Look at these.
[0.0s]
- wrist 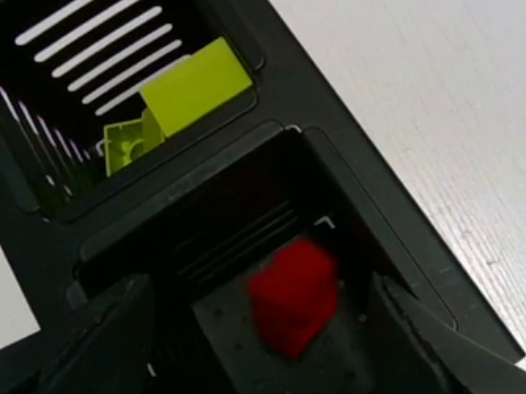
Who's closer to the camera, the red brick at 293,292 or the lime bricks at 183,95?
lime bricks
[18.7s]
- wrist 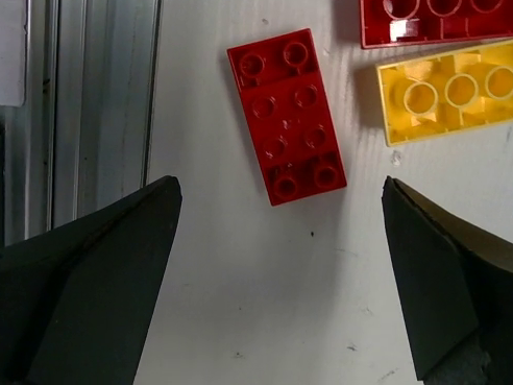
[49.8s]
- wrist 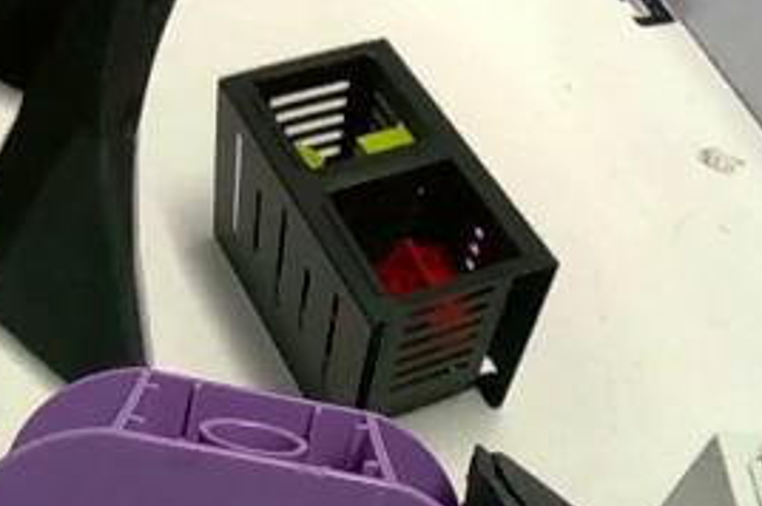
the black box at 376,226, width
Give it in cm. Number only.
15.6
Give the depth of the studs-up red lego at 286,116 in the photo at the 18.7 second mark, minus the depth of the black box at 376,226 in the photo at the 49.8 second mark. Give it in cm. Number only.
-46.1
